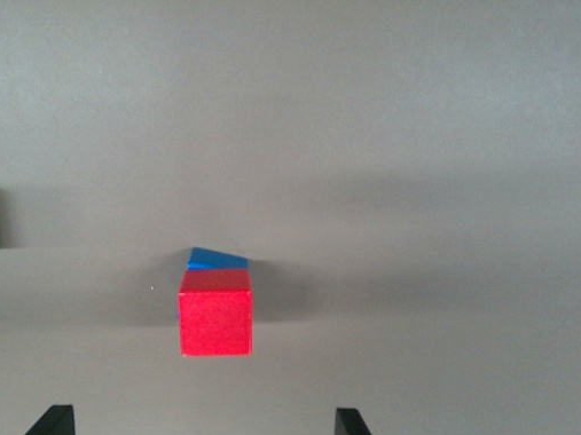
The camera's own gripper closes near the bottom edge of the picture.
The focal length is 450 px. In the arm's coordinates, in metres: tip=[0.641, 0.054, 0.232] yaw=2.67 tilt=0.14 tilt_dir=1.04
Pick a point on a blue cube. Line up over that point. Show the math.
Blue cube: pixel (214, 256)
Spot straight below the gripper: (222, 295)
Offset right in the image ≈ -0.009 m
Offset up in the image ≈ 0.008 m
Image right, in the arm's axes = (cos(yaw), sin(yaw)) = (cos(2.67), sin(2.67)) = (-0.891, 0.454)
Image up, in the arm's axes = (-sin(yaw), cos(yaw)) = (-0.454, -0.891)
Move = offset right * image right + offset up * image up = -0.009 * (-0.891, 0.454) + 0.008 * (-0.454, -0.891) = (0.004, -0.011) m
New position = tip + move = (0.641, 0.054) + (0.004, -0.011) = (0.645, 0.043) m
Length of the move = sqrt(0.004^2 + (-0.011)^2) = 0.012 m
Already lined up (within 0.02 m)? 0.012 < 0.02, so yes
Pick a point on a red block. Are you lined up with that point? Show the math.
Red block: pixel (214, 311)
Spot straight below the gripper: (222, 295)
Offset right in the image ≈ -0.006 m
Offset up in the image ≈ -0.011 m
Image right, in the arm's axes = (cos(yaw), sin(yaw)) = (cos(2.67), sin(2.67)) = (-0.891, 0.454)
Image up, in the arm's axes = (-sin(yaw), cos(yaw)) = (-0.454, -0.891)
Move = offset right * image right + offset up * image up = -0.006 * (-0.891, 0.454) + (-0.011) * (-0.454, -0.891) = (0.010, 0.007) m
New position = tip + move = (0.641, 0.054) + (0.010, 0.007) = (0.651, 0.061) m
Length of the move = sqrt(0.010^2 + 0.007^2) = 0.012 m
Lined up (within 0.02 m)? 0.012 < 0.02, so yes
